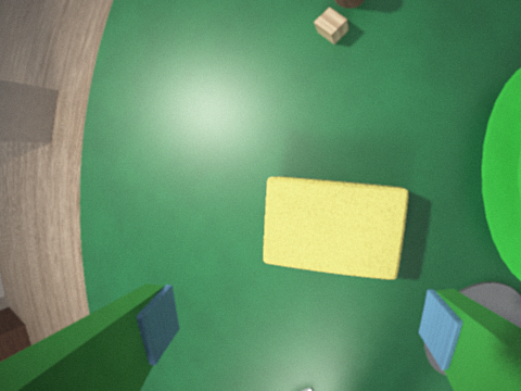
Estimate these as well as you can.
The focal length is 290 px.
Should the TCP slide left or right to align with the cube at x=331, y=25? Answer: right
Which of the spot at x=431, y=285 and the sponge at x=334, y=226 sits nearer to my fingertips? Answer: the sponge at x=334, y=226
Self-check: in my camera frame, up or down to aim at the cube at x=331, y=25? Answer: up
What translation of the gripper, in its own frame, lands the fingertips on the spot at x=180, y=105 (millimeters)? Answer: 114 millimetres left, 98 millimetres up and 178 millimetres forward
